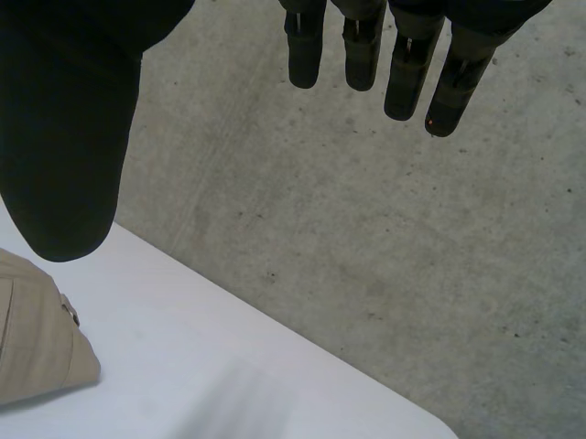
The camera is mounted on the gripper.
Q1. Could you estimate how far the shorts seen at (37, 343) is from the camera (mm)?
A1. About 311mm

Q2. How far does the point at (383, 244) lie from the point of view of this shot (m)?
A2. About 0.661m

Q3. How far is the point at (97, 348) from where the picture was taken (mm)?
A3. About 426mm

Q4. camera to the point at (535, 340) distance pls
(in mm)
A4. About 625mm

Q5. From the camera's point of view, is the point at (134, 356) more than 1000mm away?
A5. No

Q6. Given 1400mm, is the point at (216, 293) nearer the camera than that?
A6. Yes

